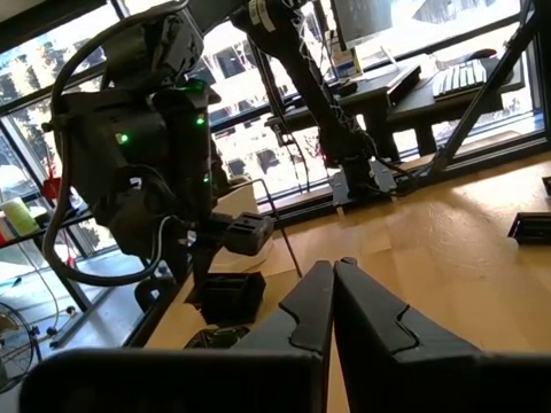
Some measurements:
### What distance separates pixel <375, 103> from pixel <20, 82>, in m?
3.547 meters

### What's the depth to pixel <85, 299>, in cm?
281.2 centimeters

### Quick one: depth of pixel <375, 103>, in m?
1.046 meters

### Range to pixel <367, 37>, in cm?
109.6 centimeters

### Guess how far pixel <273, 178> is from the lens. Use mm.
3361 millimeters

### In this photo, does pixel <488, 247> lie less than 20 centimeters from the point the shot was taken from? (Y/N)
N

